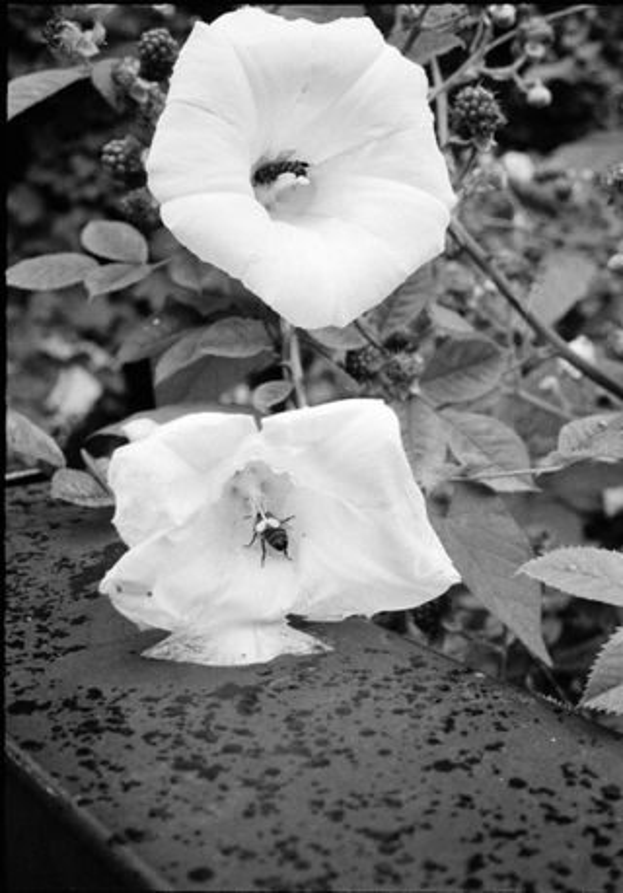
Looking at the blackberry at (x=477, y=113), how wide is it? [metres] 0.014 m
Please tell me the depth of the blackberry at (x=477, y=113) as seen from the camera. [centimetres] 48.0 cm
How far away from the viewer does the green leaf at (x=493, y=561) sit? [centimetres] 44.3 cm
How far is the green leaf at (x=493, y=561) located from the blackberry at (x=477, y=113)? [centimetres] 11.4 cm
